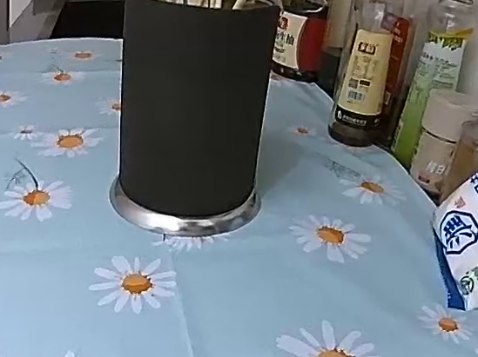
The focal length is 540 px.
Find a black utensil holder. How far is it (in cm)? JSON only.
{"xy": [197, 68], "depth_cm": 32.9}
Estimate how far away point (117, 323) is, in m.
0.307
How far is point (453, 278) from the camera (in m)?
0.379
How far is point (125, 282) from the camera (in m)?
0.337
